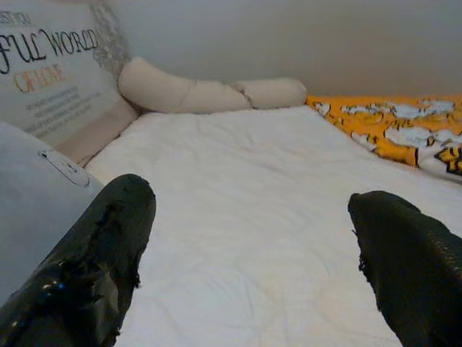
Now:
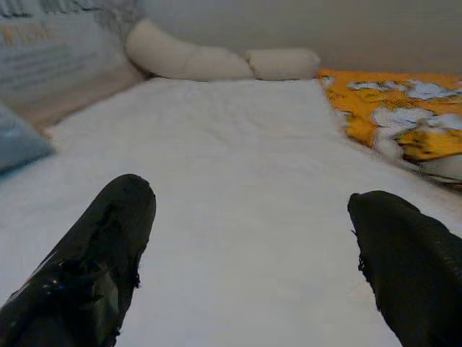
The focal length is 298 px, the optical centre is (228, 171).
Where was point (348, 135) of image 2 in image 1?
[381, 156]
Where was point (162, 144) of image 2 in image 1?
[221, 181]
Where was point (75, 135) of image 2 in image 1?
hidden
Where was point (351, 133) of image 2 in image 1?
[384, 153]
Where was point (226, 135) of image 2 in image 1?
[274, 166]
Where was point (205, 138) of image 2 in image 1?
[257, 171]
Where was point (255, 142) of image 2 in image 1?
[306, 169]
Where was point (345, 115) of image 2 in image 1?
[366, 138]
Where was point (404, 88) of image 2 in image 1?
[389, 110]
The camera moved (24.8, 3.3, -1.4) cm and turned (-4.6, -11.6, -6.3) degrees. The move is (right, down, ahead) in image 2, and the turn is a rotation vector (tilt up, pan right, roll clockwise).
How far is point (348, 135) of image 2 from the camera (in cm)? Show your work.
Same point in image 1: (381, 156)
Lens distortion: small
Corrected for the turn = (381, 156) rotated by (4.6, 11.6, 6.3) degrees = (471, 151)
Parallax in x = 471 - 348 = 123 px
Pixels from centre = 471 - 228 = 243 px
Depth = (focal length * move right - pixels from centre * move ahead) / parallax = (298 * 24.8 - 243 * (-1.4)) / 123 = (7390.4 - (-340.2)) / 123 = 7730.6 / 123 = 62.9 cm
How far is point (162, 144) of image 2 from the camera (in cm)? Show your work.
Same point in image 1: (221, 181)
Lens distortion: small
Corrected for the turn = (221, 181) rotated by (4.6, 11.6, 6.3) degrees = (282, 160)
Parallax in x = 282 - 162 = 120 px
Pixels from centre = 282 - 228 = 54 px
Depth = (focal length * move right - pixels from centre * move ahead) / parallax = (298 * 24.8 - 54 * (-1.4)) / 120 = (7390.4 - (-75.6)) / 120 = 7466 / 120 = 62.2 cm
